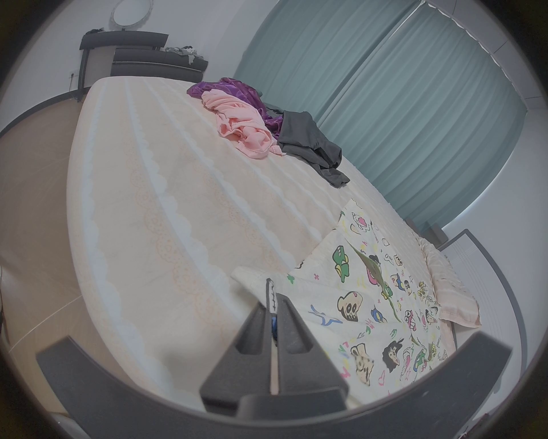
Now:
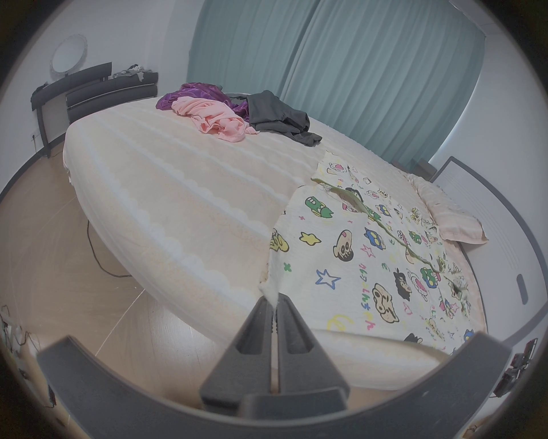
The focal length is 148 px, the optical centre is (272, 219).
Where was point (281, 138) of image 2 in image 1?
[307, 169]
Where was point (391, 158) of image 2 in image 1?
[406, 215]
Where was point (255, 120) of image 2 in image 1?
[285, 139]
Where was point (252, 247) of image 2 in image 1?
[220, 340]
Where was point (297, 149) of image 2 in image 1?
[322, 188]
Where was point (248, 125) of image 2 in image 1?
[275, 143]
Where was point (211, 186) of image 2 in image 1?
[194, 217]
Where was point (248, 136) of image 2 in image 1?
[271, 155]
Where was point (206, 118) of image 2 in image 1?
[231, 120]
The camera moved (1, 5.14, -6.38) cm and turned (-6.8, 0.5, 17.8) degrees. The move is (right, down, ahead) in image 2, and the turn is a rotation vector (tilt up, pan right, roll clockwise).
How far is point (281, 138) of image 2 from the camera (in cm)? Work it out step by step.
Same point in image 1: (307, 169)
Lens distortion: too large to triangulate
Depth ~ 42.7 cm
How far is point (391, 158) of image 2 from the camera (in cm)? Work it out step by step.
Same point in image 1: (406, 215)
Lens distortion: too large to triangulate
Depth ~ 130.2 cm
